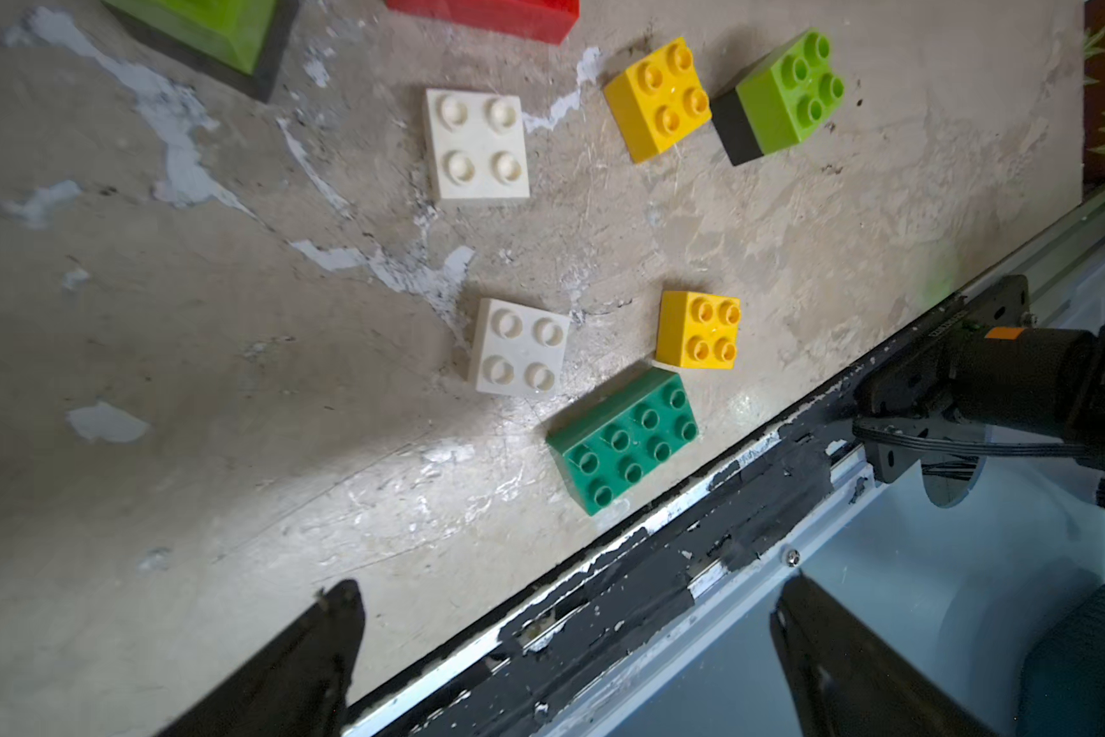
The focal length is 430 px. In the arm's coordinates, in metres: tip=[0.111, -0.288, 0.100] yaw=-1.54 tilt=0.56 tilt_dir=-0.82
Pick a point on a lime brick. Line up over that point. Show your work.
Lime brick: pixel (217, 19)
Going straight down, the gripper lands at: (484, 466)
Offset right in the picture ≈ -0.069 m
Offset up in the picture ≈ 0.125 m
Picture right, in the arm's axes = (cos(yaw), sin(yaw)) = (cos(-1.54), sin(-1.54)) = (0.031, -1.000)
Picture up, in the arm's axes = (-sin(yaw), cos(yaw)) = (1.000, 0.031)
Move = offset right × picture right + offset up × picture up = -0.069 × (0.031, -1.000) + 0.125 × (1.000, 0.031) = (0.123, 0.073) m
Goal = tip + move = (0.111, -0.288) + (0.123, 0.073) = (0.234, -0.215) m
Distance to move = √(0.123² + 0.073²) = 0.143 m
Lined up before moving (within 0.02 m)? 0.143 ≥ 0.02, so no
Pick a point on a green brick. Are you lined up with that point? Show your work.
Green brick: pixel (633, 431)
Going straight down, the gripper lands at: (484, 466)
Offset right in the picture ≈ 0.061 m
Offset up in the picture ≈ 0.011 m
Picture right, in the arm's axes = (cos(yaw), sin(yaw)) = (cos(-1.54), sin(-1.54)) = (0.031, -1.000)
Picture up, in the arm's axes = (-sin(yaw), cos(yaw)) = (1.000, 0.031)
Move = offset right × picture right + offset up × picture up = 0.061 × (0.031, -1.000) + 0.011 × (1.000, 0.031) = (0.013, -0.061) m
Goal = tip + move = (0.111, -0.288) + (0.013, -0.061) = (0.124, -0.349) m
Distance to move = √(0.013² + (-0.061)²) = 0.062 m
Lined up (within 0.02 m)? 0.062 ≥ 0.02, so no
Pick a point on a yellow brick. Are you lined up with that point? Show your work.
Yellow brick: pixel (655, 96)
Going straight down, the gripper lands at: (484, 466)
Offset right in the picture ≈ 0.067 m
Offset up in the picture ≈ 0.140 m
Picture right, in the arm's axes = (cos(yaw), sin(yaw)) = (cos(-1.54), sin(-1.54)) = (0.031, -1.000)
Picture up, in the arm's axes = (-sin(yaw), cos(yaw)) = (1.000, 0.031)
Move = offset right × picture right + offset up × picture up = 0.067 × (0.031, -1.000) + 0.140 × (1.000, 0.031) = (0.142, -0.063) m
Goal = tip + move = (0.111, -0.288) + (0.142, -0.063) = (0.253, -0.351) m
Distance to move = √(0.142² + (-0.063)²) = 0.155 m
Lined up (within 0.02 m)? 0.155 ≥ 0.02, so no
